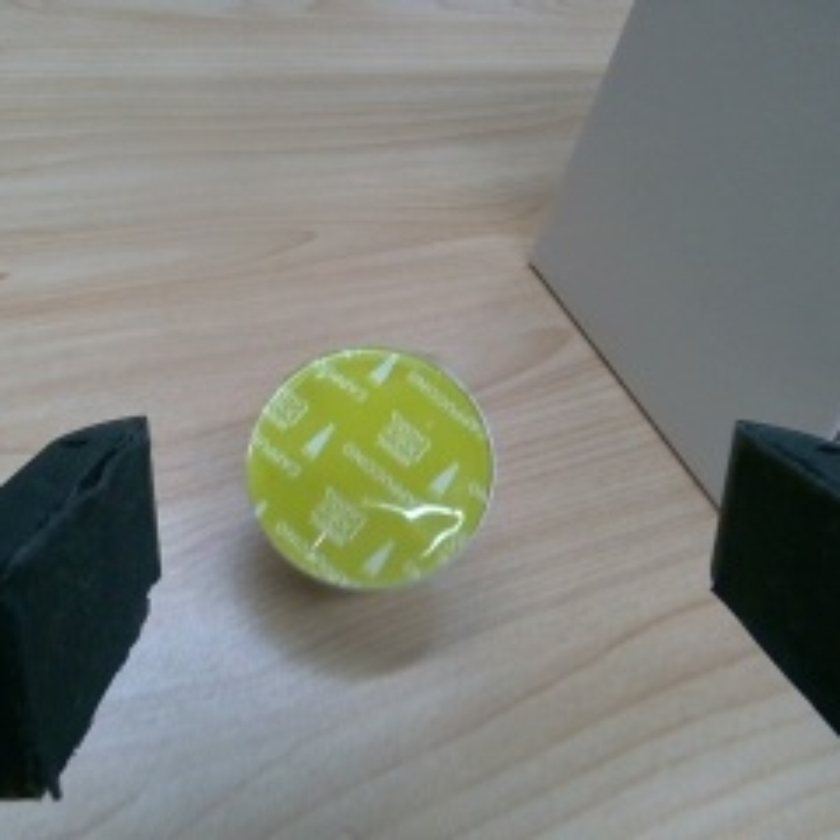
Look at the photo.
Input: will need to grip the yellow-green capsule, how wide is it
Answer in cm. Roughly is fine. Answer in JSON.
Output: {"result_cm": 5}
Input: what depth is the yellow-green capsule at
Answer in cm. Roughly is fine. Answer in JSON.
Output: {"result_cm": 16}
